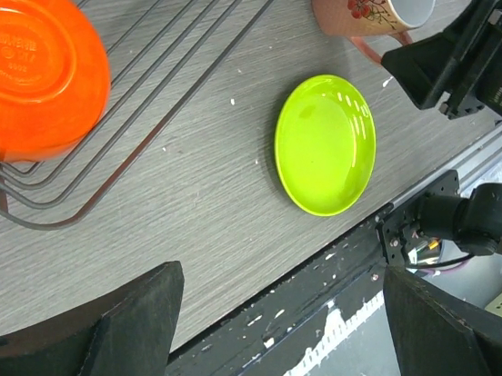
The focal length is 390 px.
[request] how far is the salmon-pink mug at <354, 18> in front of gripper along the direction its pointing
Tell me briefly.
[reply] 0.299 meters along the approach axis.
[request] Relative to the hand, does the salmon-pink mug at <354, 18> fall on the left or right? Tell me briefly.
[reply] Right!
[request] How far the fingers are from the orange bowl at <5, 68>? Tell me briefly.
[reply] 0.171 meters, roughly.
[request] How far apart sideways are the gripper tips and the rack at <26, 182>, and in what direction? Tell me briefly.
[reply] 0.179 meters left, more or less.
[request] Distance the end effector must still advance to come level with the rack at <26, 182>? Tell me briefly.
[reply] 0.114 meters from the fingertips.
